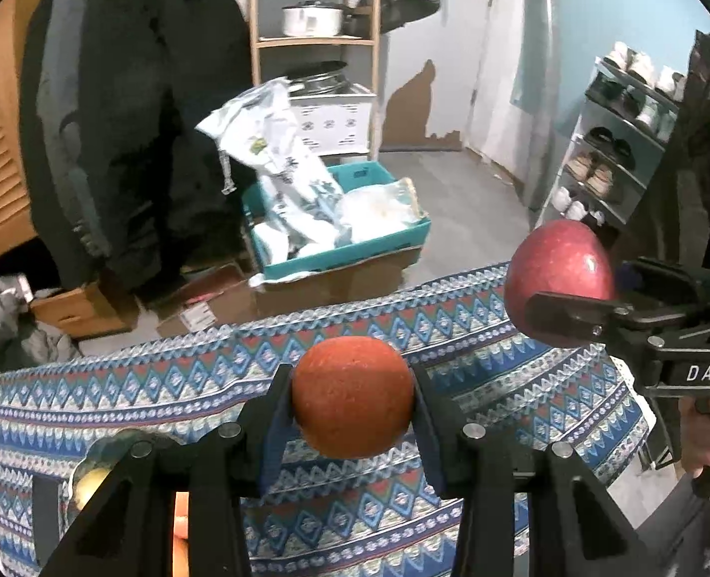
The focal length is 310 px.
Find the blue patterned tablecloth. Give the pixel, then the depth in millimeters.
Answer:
[452,336], 428 millimeters

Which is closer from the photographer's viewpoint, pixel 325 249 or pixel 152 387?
pixel 152 387

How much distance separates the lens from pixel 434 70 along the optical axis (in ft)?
4.368

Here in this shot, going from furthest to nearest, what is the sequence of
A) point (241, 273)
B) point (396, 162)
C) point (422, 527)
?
point (396, 162) → point (241, 273) → point (422, 527)

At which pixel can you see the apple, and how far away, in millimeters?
(559, 276), 118 millimeters

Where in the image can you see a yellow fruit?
(89, 488)

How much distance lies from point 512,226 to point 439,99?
867mm

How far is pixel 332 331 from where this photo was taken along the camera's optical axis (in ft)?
1.314

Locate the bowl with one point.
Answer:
(84, 461)

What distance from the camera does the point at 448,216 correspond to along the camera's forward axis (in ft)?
4.162

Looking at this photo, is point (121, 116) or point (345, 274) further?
point (345, 274)

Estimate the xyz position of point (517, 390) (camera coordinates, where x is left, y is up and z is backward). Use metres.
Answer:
(-0.232, -0.144, -0.377)

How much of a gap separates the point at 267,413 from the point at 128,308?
0.933m

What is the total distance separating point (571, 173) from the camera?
3.019 feet

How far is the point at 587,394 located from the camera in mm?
358

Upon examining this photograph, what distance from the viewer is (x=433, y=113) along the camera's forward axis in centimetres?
155.3

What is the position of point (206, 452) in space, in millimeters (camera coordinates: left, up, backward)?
(37, -41, -62)

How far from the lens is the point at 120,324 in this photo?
2.347ft

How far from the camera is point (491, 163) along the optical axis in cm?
164.8

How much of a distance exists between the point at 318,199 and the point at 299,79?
1.313ft

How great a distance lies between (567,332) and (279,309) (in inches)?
21.79

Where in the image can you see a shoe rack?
[617, 156]
